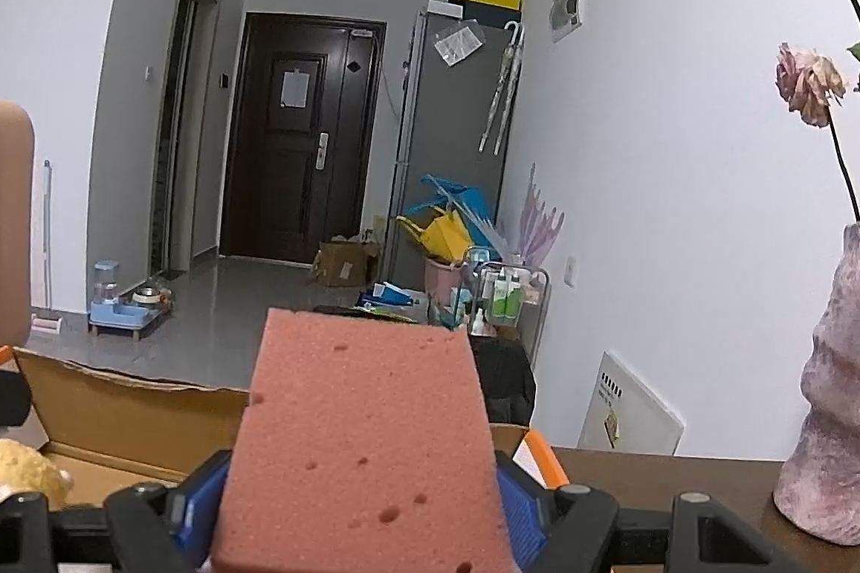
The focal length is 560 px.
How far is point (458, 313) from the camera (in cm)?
218.1
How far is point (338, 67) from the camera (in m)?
4.162
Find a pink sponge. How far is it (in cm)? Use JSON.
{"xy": [362, 501], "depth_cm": 11.7}
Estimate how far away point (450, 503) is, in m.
0.118
